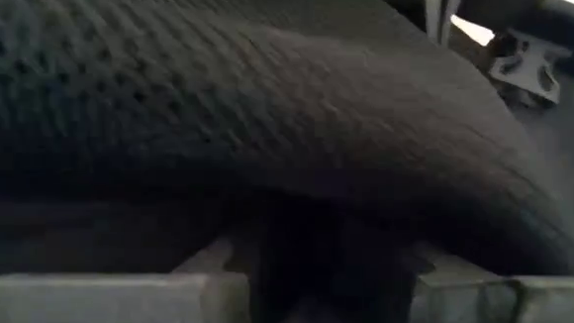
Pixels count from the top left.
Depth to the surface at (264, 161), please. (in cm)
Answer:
Roughly 6 centimetres
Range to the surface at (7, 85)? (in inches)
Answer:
Roughly 2 inches
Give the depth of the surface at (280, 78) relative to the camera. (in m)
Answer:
Roughly 0.06 metres
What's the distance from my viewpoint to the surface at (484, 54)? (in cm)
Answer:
Roughly 16 centimetres
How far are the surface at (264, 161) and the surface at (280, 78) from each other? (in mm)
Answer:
Roughly 16 millimetres
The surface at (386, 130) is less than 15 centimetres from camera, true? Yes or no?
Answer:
Yes
